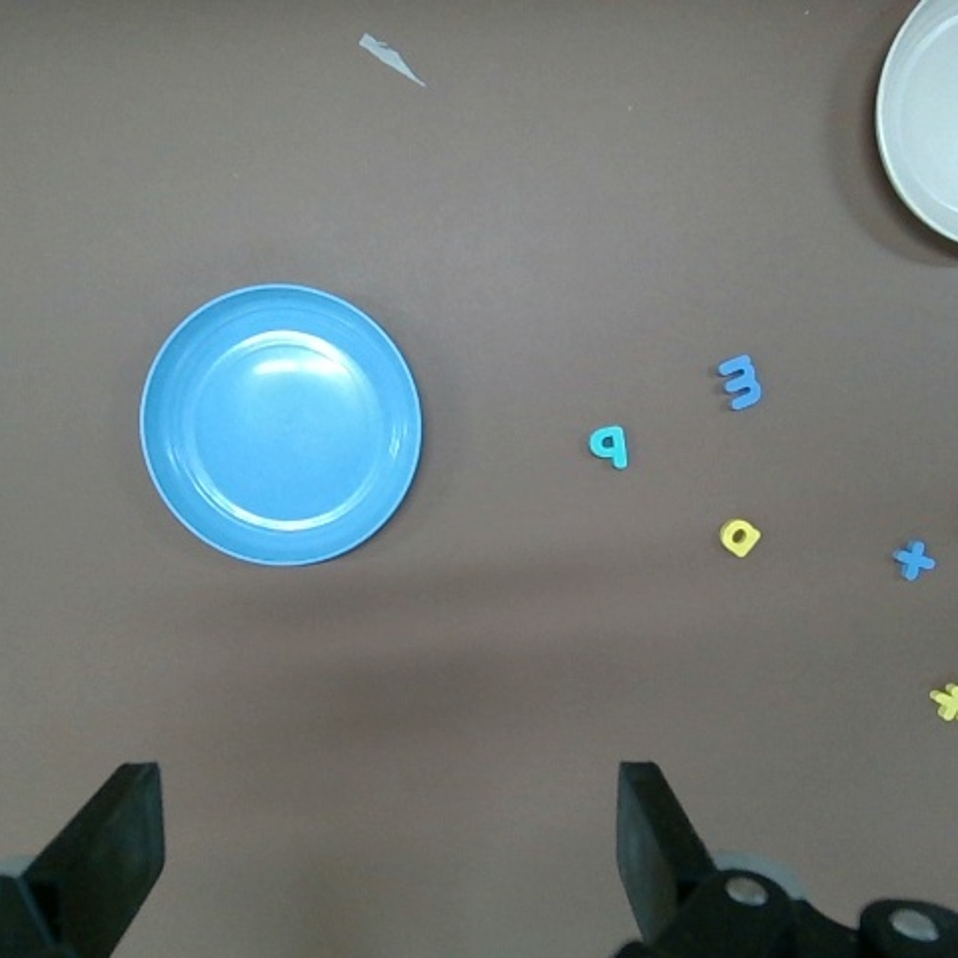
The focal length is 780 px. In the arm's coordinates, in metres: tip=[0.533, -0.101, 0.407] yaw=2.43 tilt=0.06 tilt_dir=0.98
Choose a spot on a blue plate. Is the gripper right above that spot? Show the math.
Blue plate: at (284, 424)
Spot straight below the gripper: (424, 491)
Offset right in the picture ≈ -0.100 m
Offset up in the picture ≈ 0.053 m
Picture right, in the arm's axes = (cos(yaw), sin(yaw)) = (cos(2.43), sin(2.43)) = (-0.757, 0.653)
Picture up, in the arm's axes = (-sin(yaw), cos(yaw)) = (-0.653, -0.757)
Move = offset right * picture right + offset up * picture up = -0.100 * (-0.757, 0.653) + 0.053 * (-0.653, -0.757) = (0.041, -0.105) m
Goal = tip + move = (0.533, -0.101) + (0.041, -0.105) = (0.574, -0.206) m
Distance to move = sqrt(0.041^2 + (-0.105)^2) = 0.113 m
Lined up (within 0.02 m)? 0.113 >= 0.02, so no
